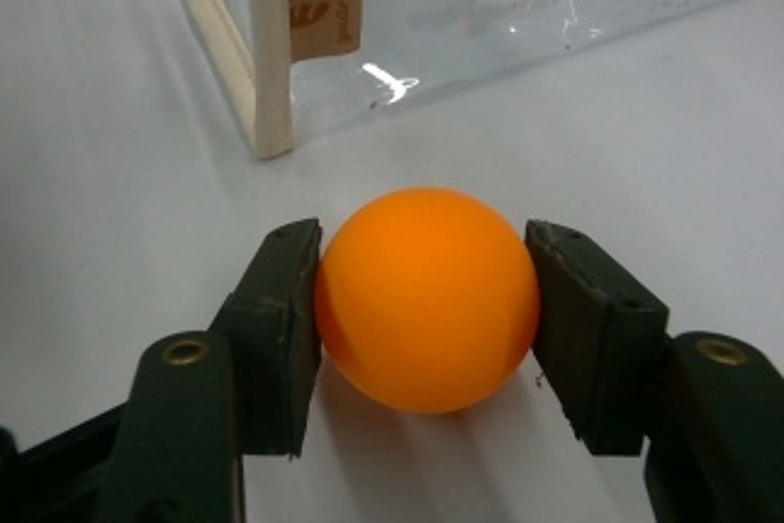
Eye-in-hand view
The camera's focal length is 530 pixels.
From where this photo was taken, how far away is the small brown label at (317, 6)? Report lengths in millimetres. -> 110
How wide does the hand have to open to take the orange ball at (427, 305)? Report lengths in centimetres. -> 3.2
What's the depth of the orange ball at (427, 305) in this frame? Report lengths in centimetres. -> 6.9
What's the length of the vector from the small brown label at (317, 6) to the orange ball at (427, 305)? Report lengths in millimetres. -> 72
